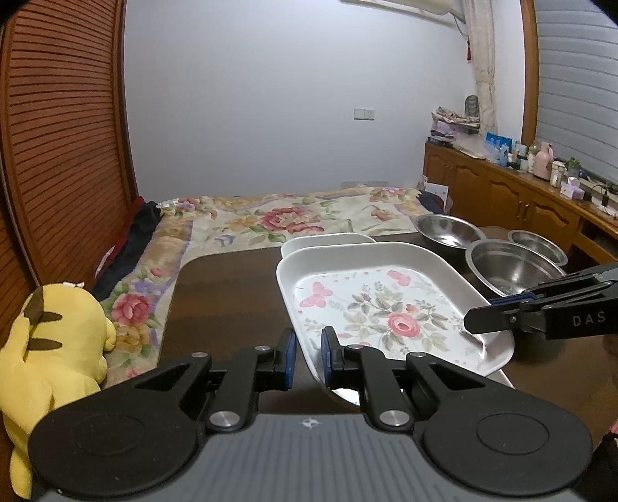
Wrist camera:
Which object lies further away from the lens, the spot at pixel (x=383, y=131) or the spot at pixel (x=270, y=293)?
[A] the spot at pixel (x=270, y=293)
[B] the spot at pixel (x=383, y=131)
B
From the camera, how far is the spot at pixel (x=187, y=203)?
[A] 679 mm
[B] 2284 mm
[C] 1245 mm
C
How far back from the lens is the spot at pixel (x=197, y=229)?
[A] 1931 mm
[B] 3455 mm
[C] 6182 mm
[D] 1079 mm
D
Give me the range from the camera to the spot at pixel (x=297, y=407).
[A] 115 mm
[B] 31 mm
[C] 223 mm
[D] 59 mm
C
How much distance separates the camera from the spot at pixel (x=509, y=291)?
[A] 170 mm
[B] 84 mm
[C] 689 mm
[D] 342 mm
D
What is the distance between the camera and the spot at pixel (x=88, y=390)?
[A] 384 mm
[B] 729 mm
A
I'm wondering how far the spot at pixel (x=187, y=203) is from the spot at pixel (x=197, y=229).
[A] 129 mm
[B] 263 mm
B
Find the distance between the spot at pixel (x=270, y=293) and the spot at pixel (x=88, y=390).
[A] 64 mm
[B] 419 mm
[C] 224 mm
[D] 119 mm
B
